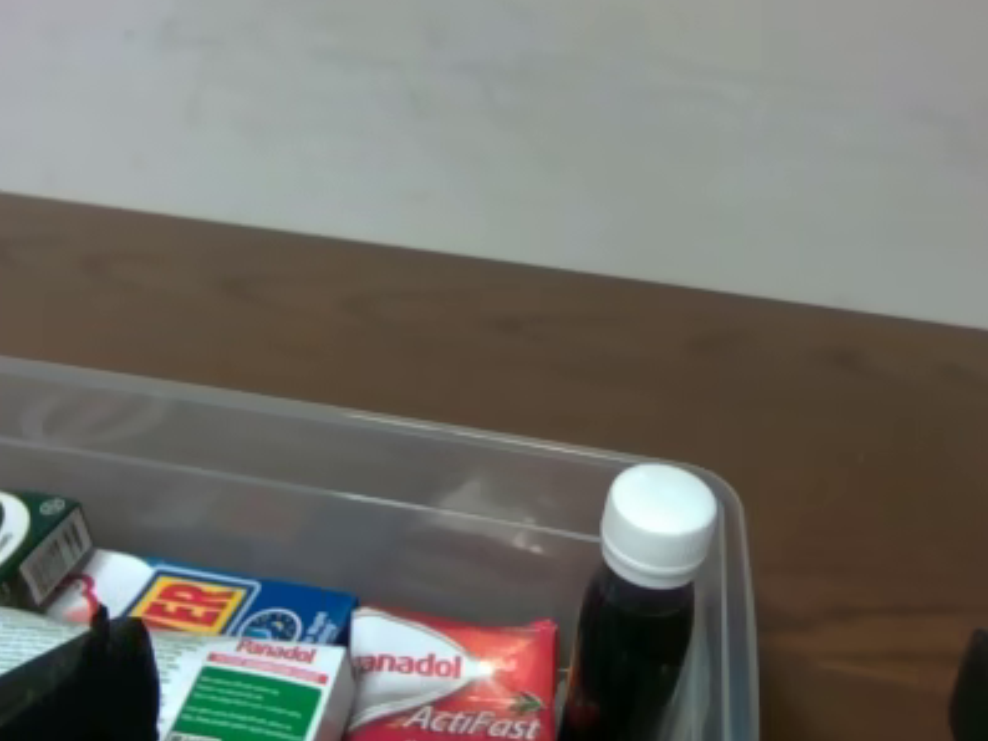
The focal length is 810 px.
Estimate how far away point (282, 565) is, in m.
0.29
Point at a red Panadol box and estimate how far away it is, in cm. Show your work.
Position in the image: (449, 712)
Edges: (355, 710), (554, 721)
Size in pixels = sqrt((554 - 355)^2 + (721 - 710)^2) = 199 px
Real size: about 5.8 cm
Distance from the camera = focal length * real size / size in pixels = 810 * 5.8 / 199 = 23.6 cm
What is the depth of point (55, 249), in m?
0.60
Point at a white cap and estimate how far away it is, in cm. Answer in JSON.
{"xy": [660, 523], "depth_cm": 20.4}
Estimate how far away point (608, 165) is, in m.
0.57
